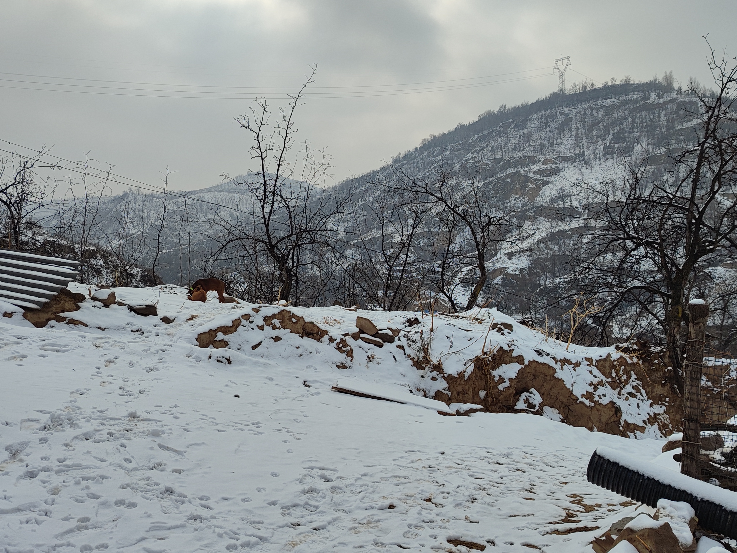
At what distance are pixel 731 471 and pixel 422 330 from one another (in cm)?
507

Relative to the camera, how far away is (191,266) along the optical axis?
60.9 ft

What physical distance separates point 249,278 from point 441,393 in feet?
33.6

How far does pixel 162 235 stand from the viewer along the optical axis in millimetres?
19143

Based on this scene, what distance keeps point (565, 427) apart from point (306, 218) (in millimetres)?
9109

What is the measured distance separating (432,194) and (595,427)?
6897 mm

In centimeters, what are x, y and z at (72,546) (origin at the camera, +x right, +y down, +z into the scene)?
(-157, 143, 242)

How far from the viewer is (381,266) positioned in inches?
671

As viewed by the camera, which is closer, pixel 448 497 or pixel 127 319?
pixel 448 497

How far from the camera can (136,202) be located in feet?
173

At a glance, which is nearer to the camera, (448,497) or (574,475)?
(448,497)

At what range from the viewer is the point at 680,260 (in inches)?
563

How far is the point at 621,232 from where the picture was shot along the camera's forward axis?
10.8m

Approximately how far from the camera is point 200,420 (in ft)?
14.7

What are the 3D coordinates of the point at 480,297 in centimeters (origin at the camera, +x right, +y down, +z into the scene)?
(428, 80, 1732)

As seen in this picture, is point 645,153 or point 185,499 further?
point 645,153

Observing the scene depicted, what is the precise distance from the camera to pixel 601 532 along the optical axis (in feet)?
9.97

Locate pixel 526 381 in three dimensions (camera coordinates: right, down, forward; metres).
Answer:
(2.86, 1.90, 8.21)

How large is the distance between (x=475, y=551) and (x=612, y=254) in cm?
1033

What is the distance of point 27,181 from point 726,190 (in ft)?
57.7

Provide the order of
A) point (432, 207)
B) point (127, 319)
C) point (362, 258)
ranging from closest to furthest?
point (127, 319), point (432, 207), point (362, 258)

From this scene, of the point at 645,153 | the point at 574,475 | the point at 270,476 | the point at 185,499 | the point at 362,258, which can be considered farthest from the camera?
the point at 362,258

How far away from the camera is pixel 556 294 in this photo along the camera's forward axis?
522 inches
